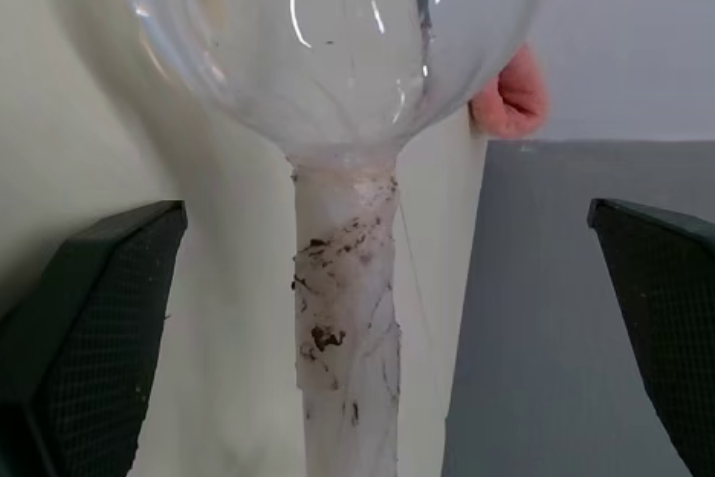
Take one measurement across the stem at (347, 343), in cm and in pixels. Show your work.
True size ≈ 1.7 cm
Endpoints: (296, 344), (399, 342)
Size in pixels = √((399 − 296)² + (344 − 342)²) = 103 px
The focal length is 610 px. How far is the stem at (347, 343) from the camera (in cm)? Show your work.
Distance = focal length × true size / size in pixels = 610 × 1.7 / 103 = 10.1 cm
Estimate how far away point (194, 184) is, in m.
0.117
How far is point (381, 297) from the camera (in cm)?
9.5
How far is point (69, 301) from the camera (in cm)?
6.3
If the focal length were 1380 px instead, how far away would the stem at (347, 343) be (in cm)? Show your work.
Distance = focal length × true size / size in pixels = 1380 × 1.7 / 103 = 22.8 cm
